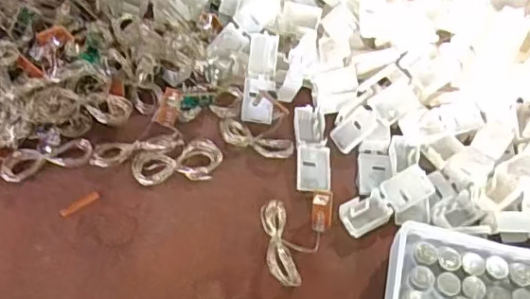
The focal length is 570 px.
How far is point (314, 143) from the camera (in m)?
0.34
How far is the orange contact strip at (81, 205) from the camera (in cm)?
32.0
